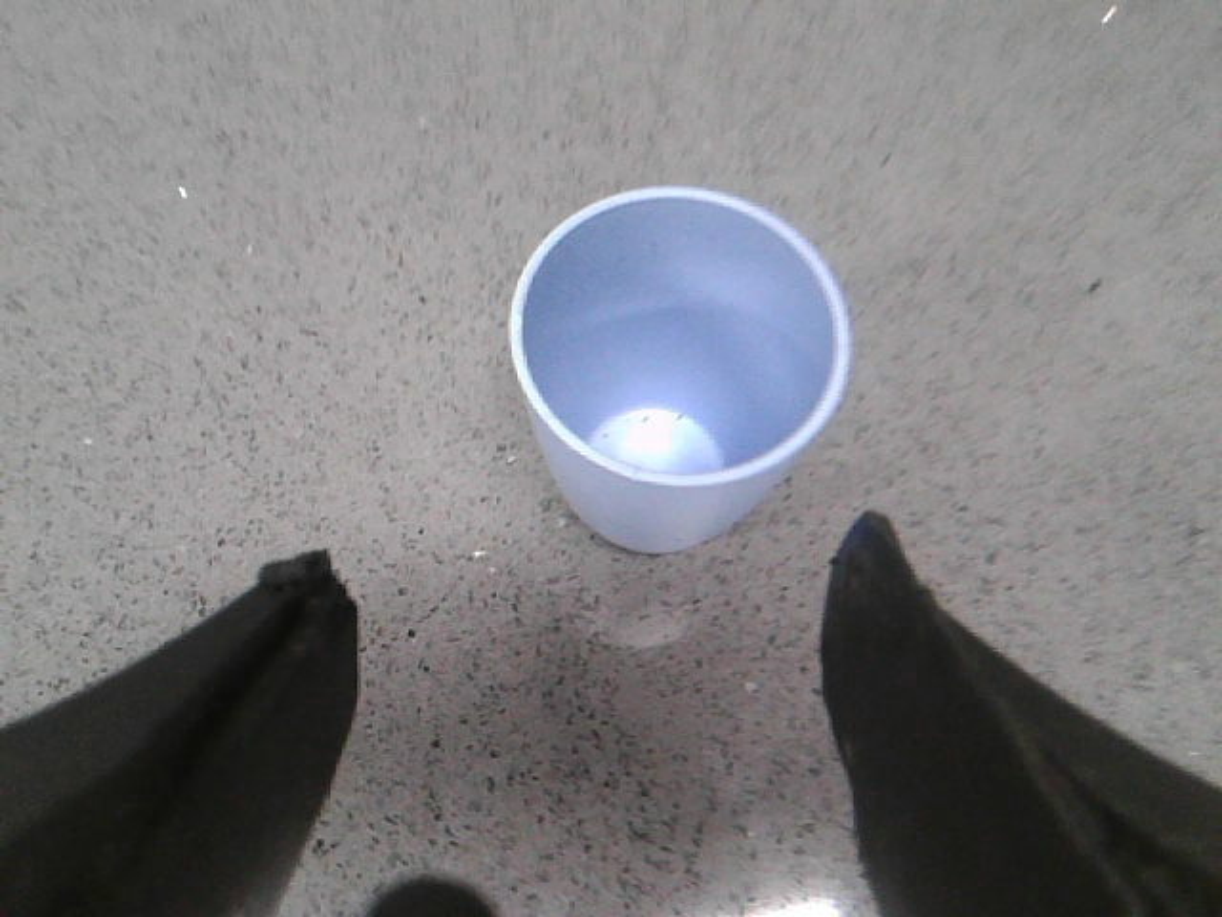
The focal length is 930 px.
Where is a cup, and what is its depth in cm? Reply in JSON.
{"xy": [680, 344], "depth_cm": 28.8}
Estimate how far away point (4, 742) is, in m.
0.07
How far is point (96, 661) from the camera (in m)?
0.29
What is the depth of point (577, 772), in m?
0.28
